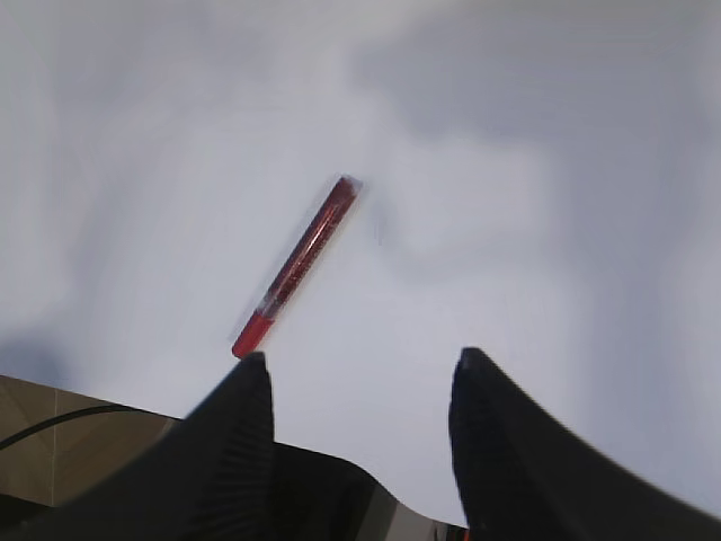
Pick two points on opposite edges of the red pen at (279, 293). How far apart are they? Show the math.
Actual size ~ 13.1 cm
Edges: (239, 357), (352, 179)
Size in pixels = sqrt((352 - 239)**2 + (357 - 179)**2) = 211 px
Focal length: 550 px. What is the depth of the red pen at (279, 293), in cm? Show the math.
Depth = focal length * actual size / size in pixels = 550 * 13.1 / 211 = 34.1 cm
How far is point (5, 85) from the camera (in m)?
0.37
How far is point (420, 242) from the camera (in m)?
0.32
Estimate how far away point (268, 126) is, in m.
0.33
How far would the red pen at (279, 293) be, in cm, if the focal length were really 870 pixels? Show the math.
Depth = focal length * actual size / size in pixels = 870 * 13.1 / 211 = 54.0 cm
